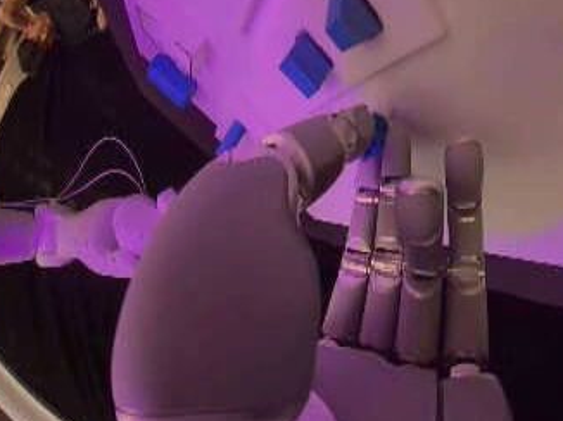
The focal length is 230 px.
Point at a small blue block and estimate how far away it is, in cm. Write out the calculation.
Location: (308, 66)
Endpoints: (292, 49), (322, 82)
Size in the image = √((322 − 292)² + (82 − 49)²) = 45 px
Physical size ≈ 2.0 cm
Distance = focal length × physical size / size in the image = 230 × 2.0 / 45 = 10.2 cm
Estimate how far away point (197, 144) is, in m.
0.613
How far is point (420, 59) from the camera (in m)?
0.087
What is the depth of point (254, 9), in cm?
10.9
